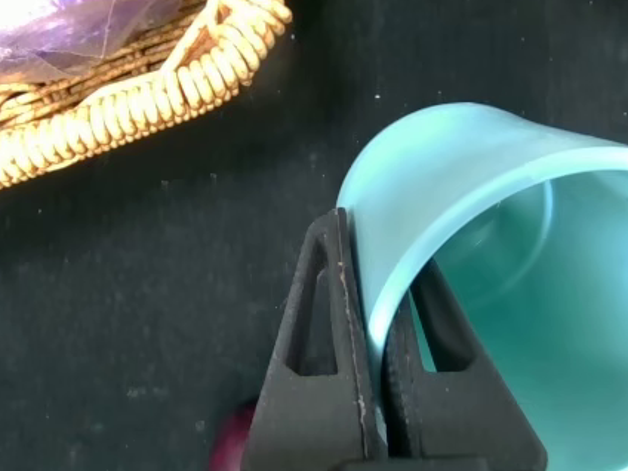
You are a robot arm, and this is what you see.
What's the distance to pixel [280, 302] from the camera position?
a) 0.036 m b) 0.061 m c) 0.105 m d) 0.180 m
d
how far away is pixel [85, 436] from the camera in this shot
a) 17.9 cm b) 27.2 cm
a
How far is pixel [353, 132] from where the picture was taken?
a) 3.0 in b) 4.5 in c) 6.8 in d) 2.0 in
c
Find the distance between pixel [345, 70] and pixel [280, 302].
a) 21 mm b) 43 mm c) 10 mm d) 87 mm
d
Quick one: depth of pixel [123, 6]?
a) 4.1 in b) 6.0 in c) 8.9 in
a
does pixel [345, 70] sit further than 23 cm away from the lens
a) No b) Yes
a
